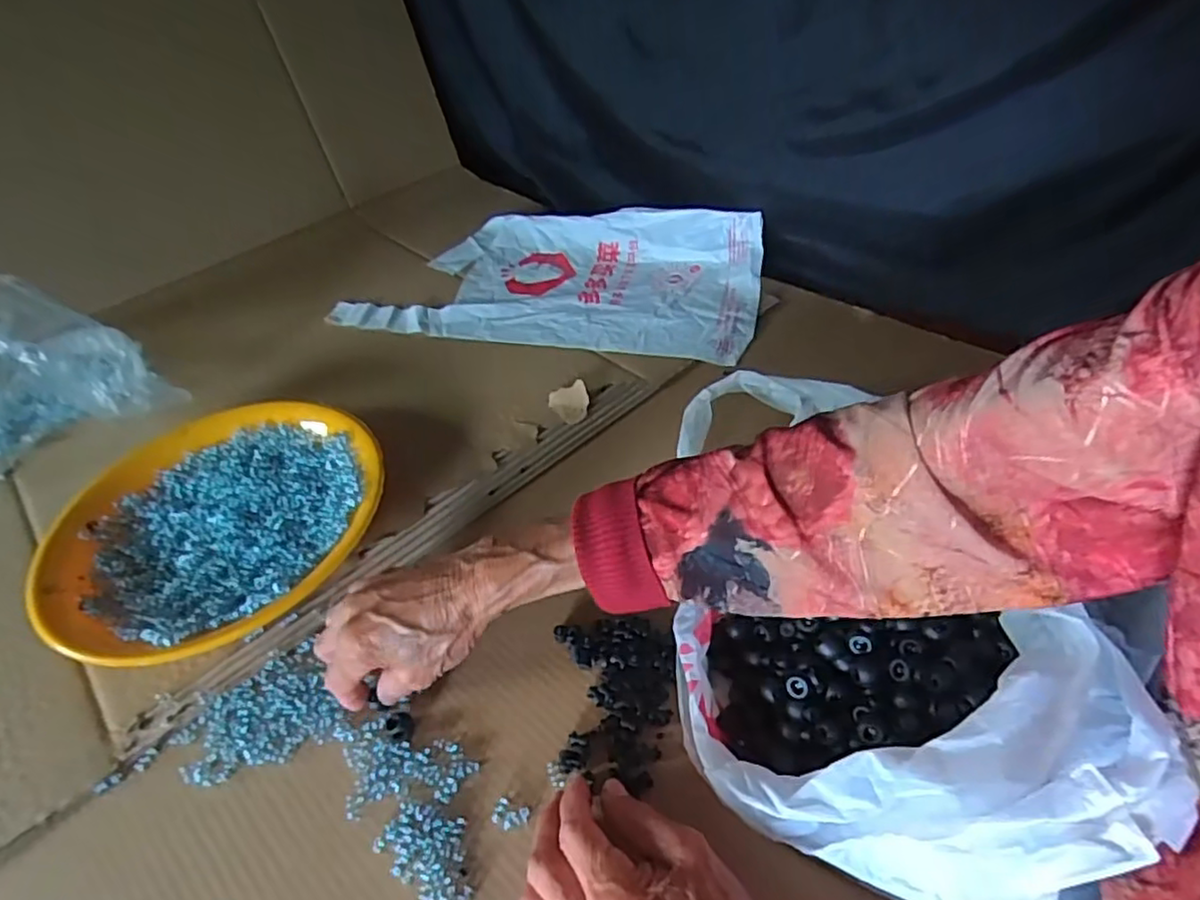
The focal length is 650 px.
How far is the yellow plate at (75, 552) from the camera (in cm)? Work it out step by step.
Edges: (29, 622), (379, 448)
Real span: about 30.1 cm
Span in the image = sqrt((379 - 29)^2 + (622 - 448)^2) = 391 px
Depth = focal length * real span / span in the image = 650 * 30.1 / 391 = 50.0 cm
